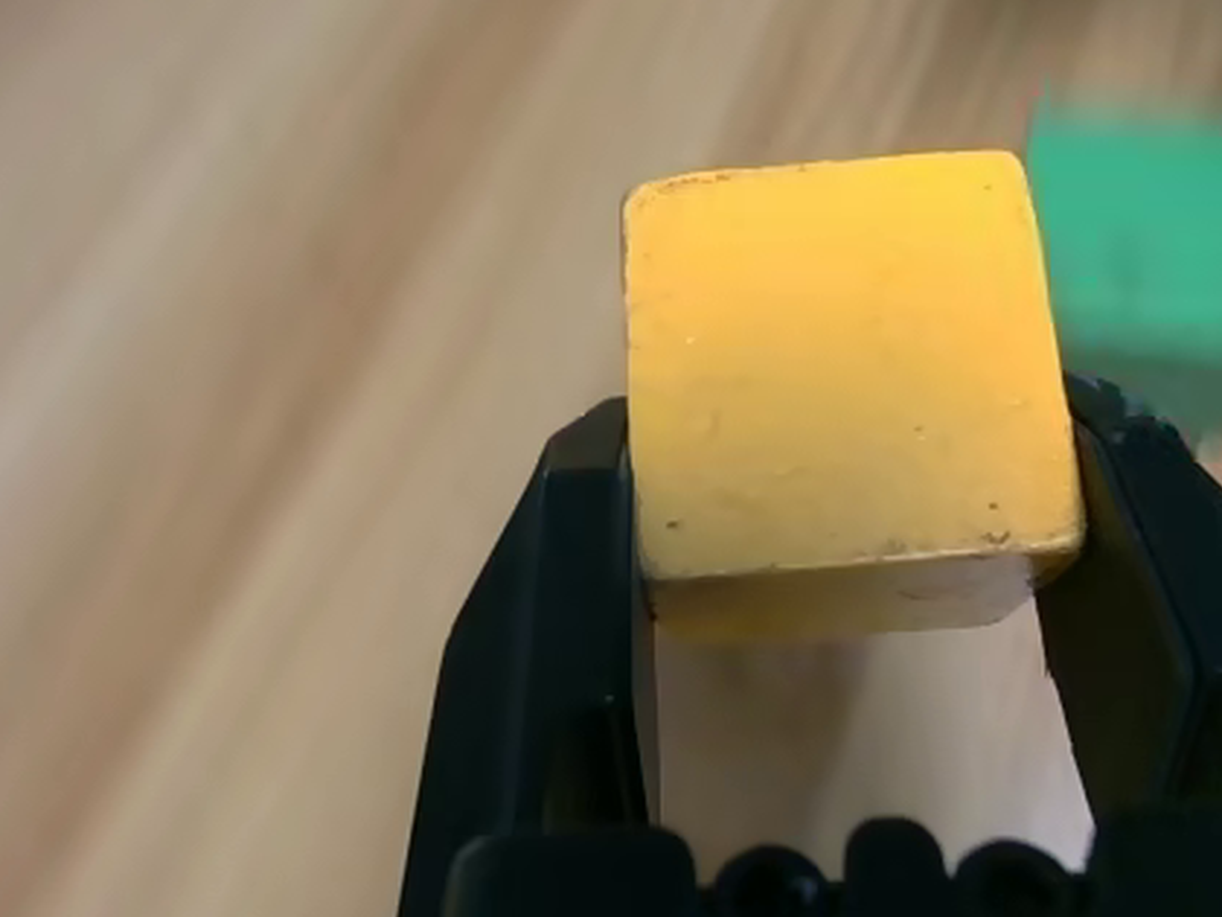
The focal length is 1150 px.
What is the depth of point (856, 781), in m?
0.21
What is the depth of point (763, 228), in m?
0.12
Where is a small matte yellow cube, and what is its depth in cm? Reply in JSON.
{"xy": [848, 429], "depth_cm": 10.6}
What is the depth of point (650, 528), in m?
0.11
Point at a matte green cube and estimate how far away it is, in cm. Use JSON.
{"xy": [1165, 208], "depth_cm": 18.6}
